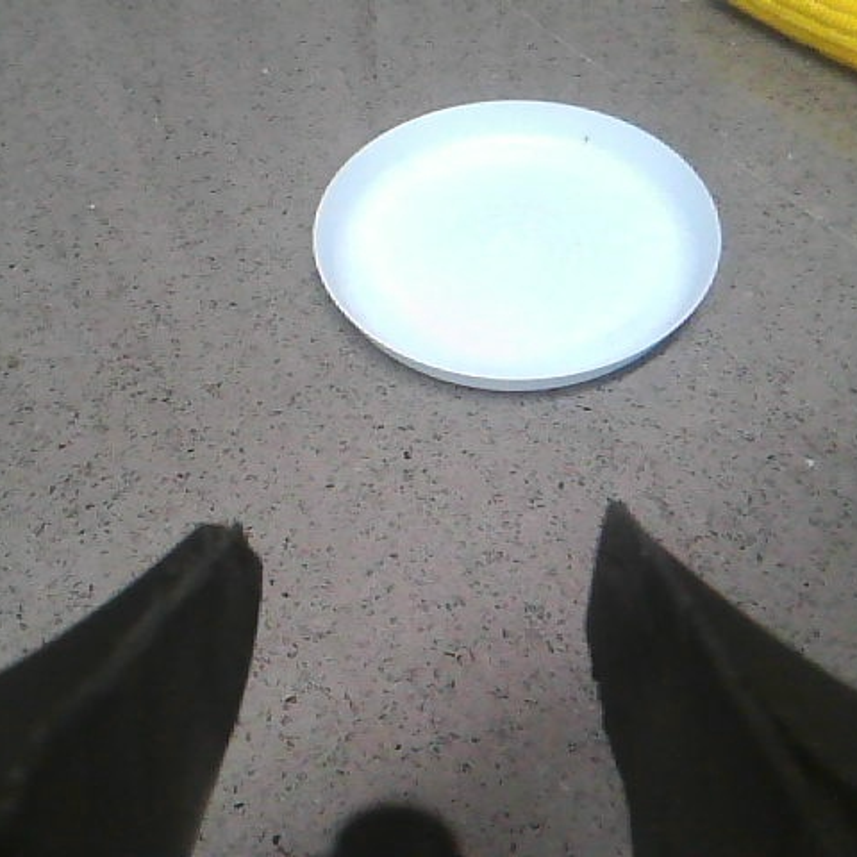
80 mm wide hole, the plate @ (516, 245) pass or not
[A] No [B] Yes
A
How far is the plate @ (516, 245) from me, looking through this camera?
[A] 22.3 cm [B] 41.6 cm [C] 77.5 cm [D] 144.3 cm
B
